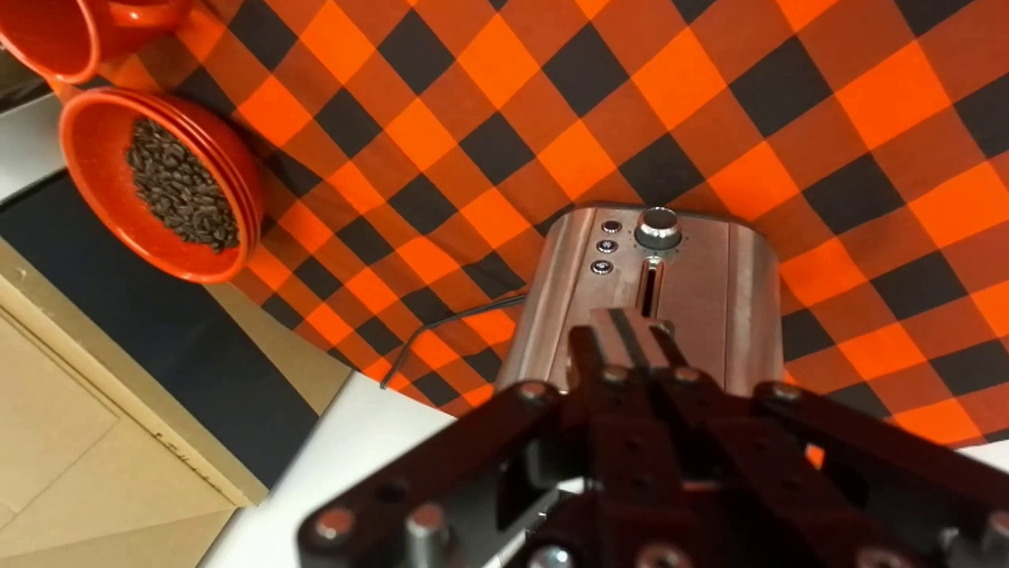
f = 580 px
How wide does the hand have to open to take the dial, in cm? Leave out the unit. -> 2.6
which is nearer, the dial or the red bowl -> dial
